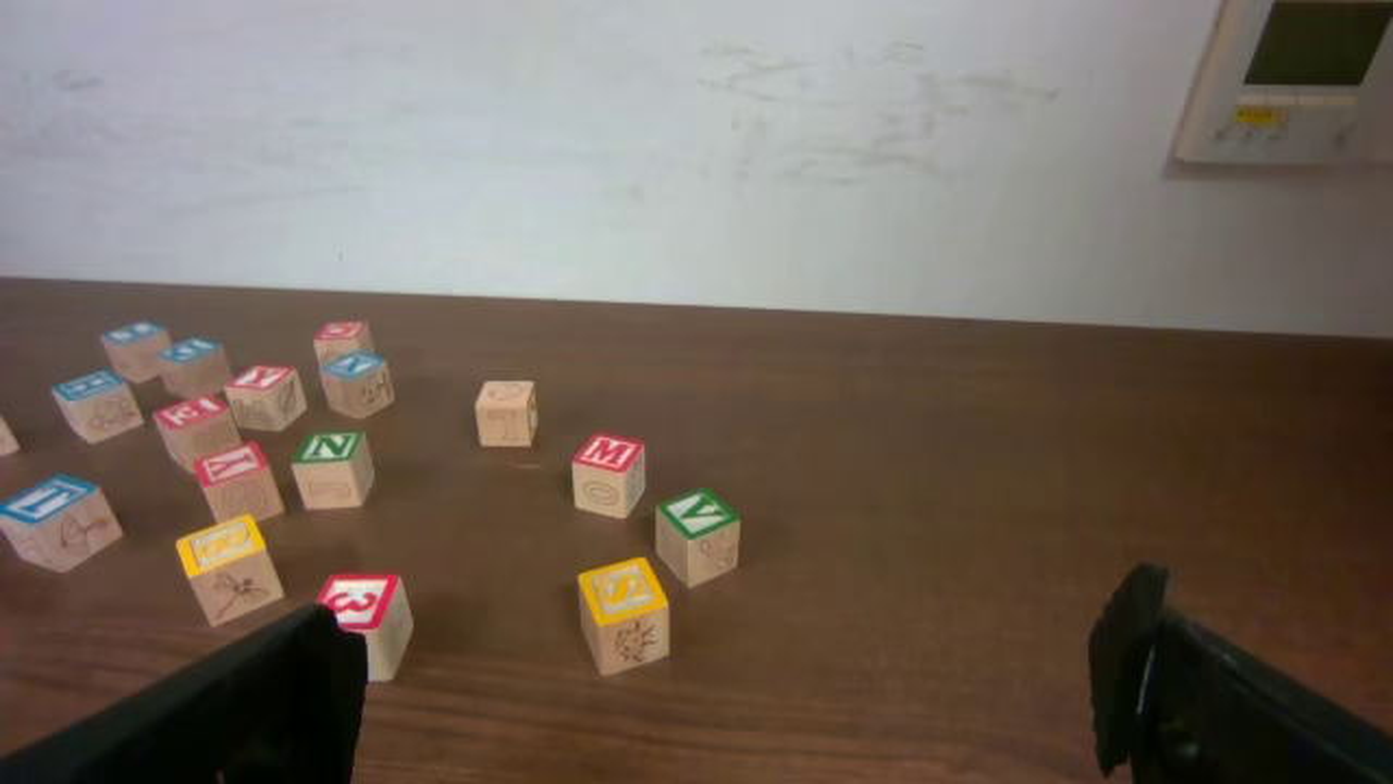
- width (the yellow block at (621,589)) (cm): 2.9
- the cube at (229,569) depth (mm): 301
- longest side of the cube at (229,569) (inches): 1.6
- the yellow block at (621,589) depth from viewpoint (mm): 290
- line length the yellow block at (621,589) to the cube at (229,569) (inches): 6.7
